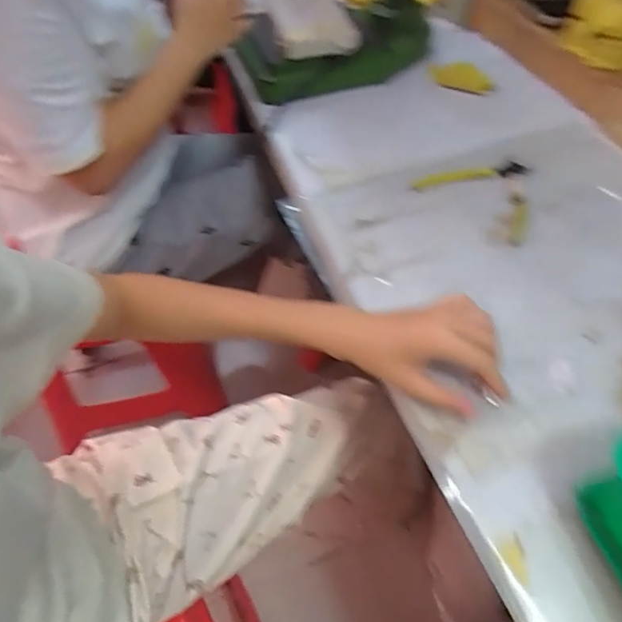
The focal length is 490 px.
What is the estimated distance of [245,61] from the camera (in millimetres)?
689

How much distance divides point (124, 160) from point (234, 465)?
1.262 ft

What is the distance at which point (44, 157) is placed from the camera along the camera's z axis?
497mm

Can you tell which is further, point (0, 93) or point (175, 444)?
point (175, 444)

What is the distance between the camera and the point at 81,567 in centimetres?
41.8

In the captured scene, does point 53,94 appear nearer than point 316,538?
Yes

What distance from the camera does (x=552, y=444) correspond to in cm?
38.1

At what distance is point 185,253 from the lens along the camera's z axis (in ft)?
2.323

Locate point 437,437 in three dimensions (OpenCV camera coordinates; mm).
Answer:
(97, 96, 383)

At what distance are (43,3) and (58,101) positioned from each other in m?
0.082

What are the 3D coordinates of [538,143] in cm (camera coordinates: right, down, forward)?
(29.8, -22.0, 62.4)

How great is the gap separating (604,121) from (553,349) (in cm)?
41.8

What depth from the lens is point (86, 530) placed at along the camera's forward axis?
44.5cm

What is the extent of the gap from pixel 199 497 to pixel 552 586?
0.361 meters

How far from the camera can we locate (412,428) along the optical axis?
39.2 cm

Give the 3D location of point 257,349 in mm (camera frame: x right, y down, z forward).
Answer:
(-131, 92, 1212)

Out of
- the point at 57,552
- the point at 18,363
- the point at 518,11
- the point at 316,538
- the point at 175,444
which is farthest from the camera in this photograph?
the point at 316,538

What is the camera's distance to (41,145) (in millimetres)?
482

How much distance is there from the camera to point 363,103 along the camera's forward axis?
699mm

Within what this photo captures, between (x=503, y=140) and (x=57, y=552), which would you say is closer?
(x=57, y=552)

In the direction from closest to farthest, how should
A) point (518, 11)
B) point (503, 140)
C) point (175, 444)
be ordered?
point (175, 444) < point (503, 140) < point (518, 11)

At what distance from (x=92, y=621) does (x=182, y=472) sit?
161 mm

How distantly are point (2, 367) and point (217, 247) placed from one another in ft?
1.302
